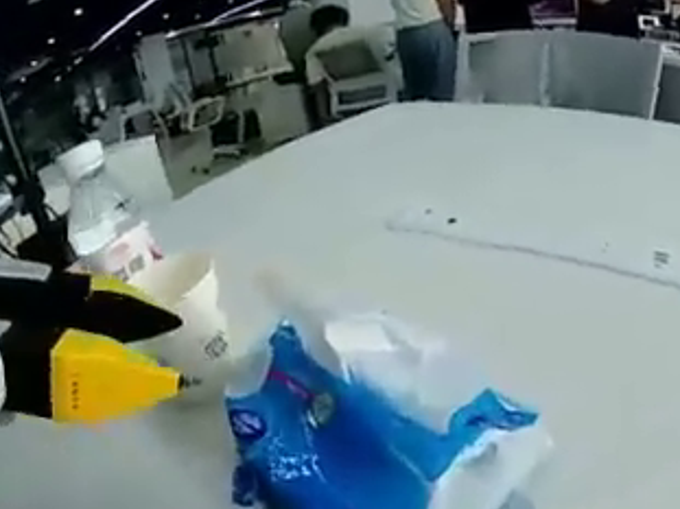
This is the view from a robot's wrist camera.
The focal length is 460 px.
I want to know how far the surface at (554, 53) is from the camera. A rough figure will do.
100 centimetres
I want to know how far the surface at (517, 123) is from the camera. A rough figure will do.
80 centimetres
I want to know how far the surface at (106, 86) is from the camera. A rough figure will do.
440 centimetres
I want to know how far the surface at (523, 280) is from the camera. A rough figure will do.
34 centimetres
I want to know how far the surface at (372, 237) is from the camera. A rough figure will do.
46 centimetres
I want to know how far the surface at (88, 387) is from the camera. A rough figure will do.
15 centimetres
